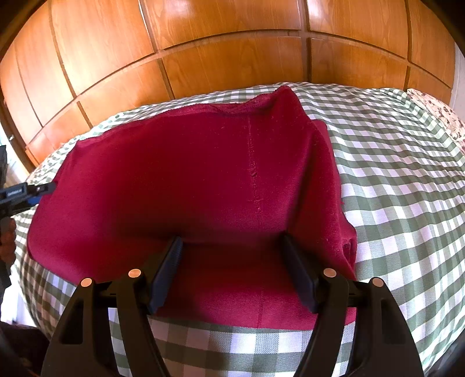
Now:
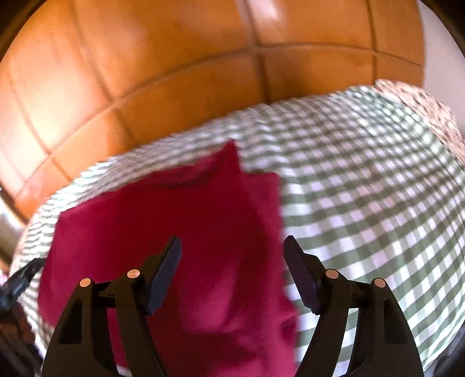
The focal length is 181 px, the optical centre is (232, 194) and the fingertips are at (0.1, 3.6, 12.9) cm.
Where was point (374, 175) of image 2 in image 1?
[404, 151]
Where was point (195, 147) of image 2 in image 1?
[241, 97]
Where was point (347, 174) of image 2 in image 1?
[382, 144]
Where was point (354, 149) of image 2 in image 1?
[386, 128]
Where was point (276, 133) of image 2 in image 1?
[319, 101]
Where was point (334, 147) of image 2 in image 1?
[370, 122]
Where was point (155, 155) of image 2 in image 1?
[195, 100]
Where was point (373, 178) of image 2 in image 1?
[403, 153]
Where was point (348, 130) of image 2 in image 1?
[382, 115]
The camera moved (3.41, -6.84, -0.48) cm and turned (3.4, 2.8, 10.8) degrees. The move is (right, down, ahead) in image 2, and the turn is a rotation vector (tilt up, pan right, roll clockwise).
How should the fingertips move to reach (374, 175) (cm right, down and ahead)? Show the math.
Same point in image 1: (404, 151)
Lens distortion: too large to triangulate
Depth by eye ≈ 17.9 cm
Right of the camera ≈ 18.4 cm
Down from the camera ≈ -2.5 cm
From the fingertips = (right, down, depth) − fingertips = (18.4, -2.5, 17.9) − (0.1, 3.6, 12.9) = (18.3, -6.1, 5.0) cm
Between the fingers? no
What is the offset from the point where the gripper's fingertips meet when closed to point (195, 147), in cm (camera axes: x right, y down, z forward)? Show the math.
Same point in image 1: (241, 97)
Lens distortion: too large to triangulate
Depth by eye ≈ 28.9 cm
Right of the camera ≈ -6.1 cm
Down from the camera ≈ -7.8 cm
From the fingertips = (right, down, depth) − fingertips = (-6.1, -7.8, 28.9) − (0.1, 3.6, 12.9) = (-6.2, -11.4, 16.0) cm
Between the fingers? no
